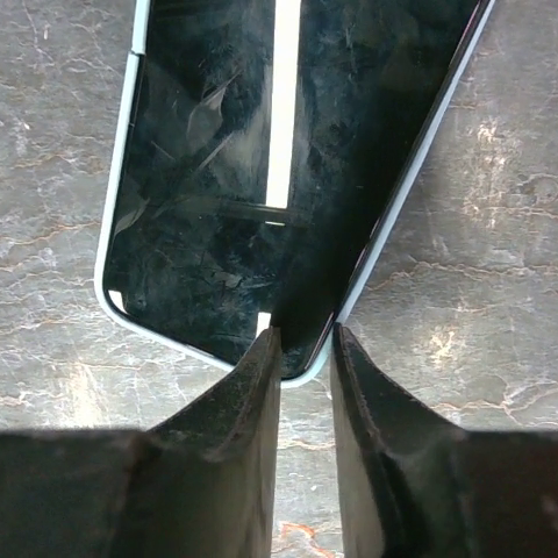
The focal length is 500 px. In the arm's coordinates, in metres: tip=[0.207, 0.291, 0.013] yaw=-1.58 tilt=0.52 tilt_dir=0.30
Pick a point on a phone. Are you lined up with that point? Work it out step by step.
Phone: at (287, 92)
Going straight down, the gripper lands at: (308, 329)
Error right in the image ≈ -0.006 m
Error up in the image ≈ 0.069 m
Image right, in the arm's axes = (cos(yaw), sin(yaw)) = (cos(-1.58), sin(-1.58)) = (-0.009, -1.000)
Image up, in the arm's axes = (-sin(yaw), cos(yaw)) = (1.000, -0.009)
Move = error right · image right + error up · image up = -0.006 · (-0.009, -1.000) + 0.069 · (1.000, -0.009) = (0.069, 0.005) m
Target = tip + move = (0.207, 0.291) + (0.069, 0.005) = (0.276, 0.296) m
Length of the move = √(0.069² + 0.005²) = 0.069 m
Lined up (within 0.02 m)? 0.069 ≥ 0.02, so no
